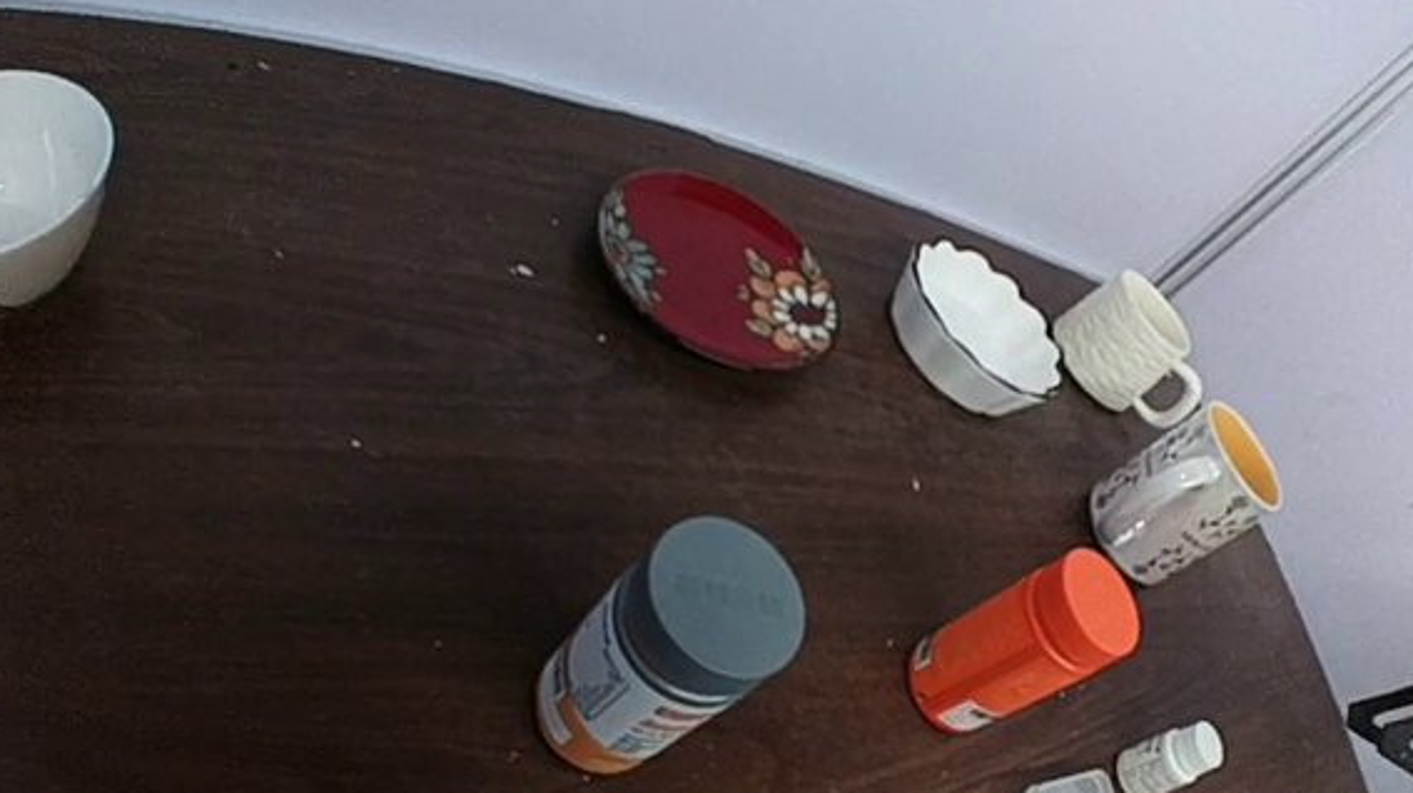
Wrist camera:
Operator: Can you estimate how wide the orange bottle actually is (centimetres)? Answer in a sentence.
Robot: The estimated width of the orange bottle is 5.1 centimeters.
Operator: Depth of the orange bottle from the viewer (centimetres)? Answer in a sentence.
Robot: Measured from the camera, the orange bottle is 33.2 centimeters away.
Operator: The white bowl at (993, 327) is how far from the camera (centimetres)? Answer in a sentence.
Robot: The camera is separated from the white bowl at (993, 327) by 61.2 centimeters.
